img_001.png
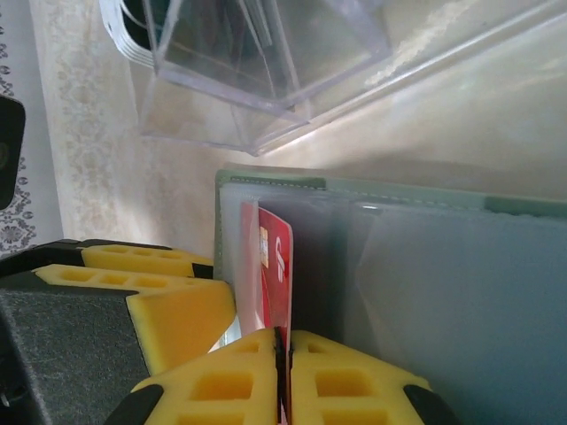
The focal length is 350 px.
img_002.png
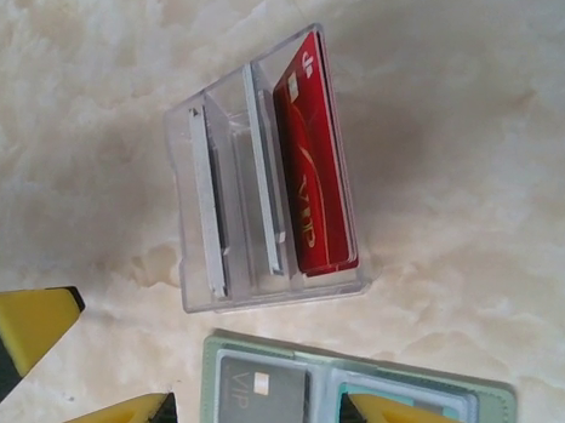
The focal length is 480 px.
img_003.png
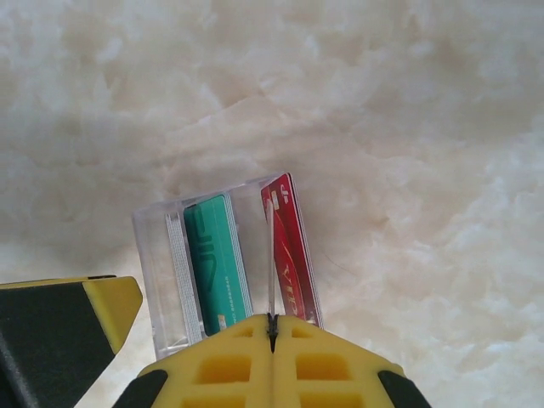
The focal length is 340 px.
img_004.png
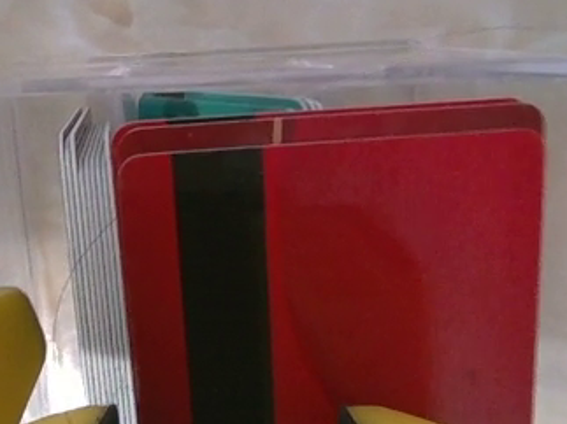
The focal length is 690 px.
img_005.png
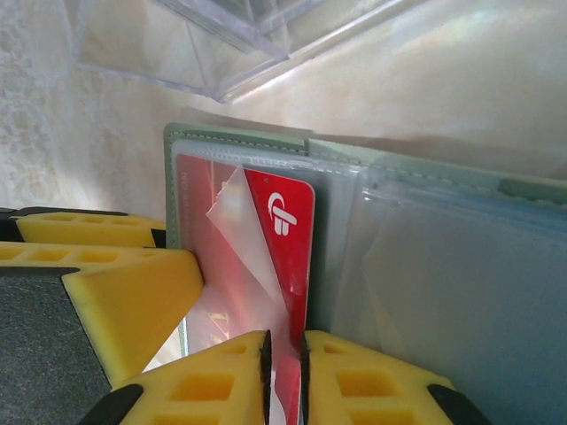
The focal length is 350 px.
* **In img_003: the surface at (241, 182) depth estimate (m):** 0.248
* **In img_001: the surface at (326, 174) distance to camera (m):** 0.100
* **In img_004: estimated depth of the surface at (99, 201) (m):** 0.099
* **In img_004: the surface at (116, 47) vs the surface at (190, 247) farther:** surface at (116, 47)
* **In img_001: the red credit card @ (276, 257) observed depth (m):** 0.093
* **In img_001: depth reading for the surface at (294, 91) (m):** 0.106
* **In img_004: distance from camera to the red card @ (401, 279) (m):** 0.096
